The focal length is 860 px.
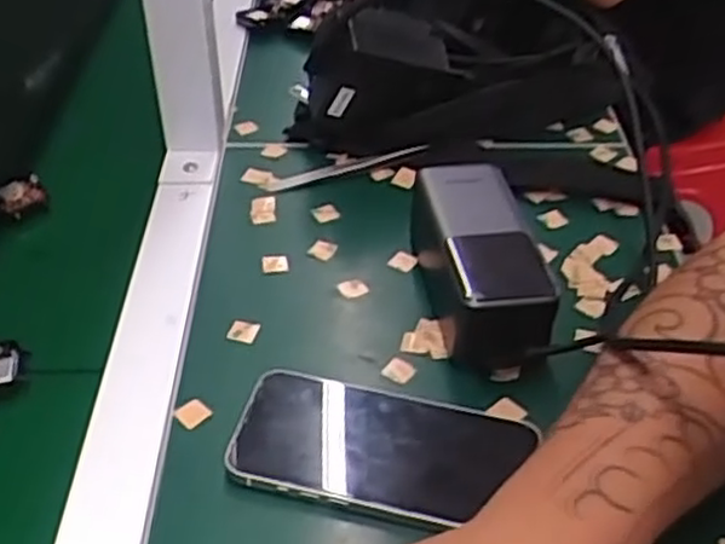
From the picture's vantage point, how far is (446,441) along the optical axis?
425 mm

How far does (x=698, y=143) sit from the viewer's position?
1288mm

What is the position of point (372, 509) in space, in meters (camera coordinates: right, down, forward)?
(0.005, 0.110, 0.395)

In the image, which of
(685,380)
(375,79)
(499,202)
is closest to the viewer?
(685,380)

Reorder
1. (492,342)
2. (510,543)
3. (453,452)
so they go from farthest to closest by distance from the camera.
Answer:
(492,342)
(453,452)
(510,543)

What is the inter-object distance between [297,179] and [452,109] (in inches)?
4.82

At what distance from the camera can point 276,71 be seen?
0.79m

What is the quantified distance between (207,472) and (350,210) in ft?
0.77

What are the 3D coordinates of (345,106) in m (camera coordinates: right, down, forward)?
(-0.012, -0.117, 0.617)

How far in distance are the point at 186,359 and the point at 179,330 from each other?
0.099 ft

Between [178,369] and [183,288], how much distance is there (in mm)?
69

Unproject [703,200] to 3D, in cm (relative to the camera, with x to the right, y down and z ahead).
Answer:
(51.6, -10.8, 135.0)

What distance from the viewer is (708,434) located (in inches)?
14.06

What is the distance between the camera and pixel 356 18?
0.60 metres

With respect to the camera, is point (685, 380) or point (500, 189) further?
point (500, 189)

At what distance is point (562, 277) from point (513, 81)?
170mm

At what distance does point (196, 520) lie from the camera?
407 mm

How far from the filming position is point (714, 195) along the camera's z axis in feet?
4.44

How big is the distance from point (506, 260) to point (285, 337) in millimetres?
132

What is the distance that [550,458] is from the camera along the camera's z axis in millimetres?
343

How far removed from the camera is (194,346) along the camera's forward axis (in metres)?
0.48

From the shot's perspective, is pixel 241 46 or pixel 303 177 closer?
pixel 303 177
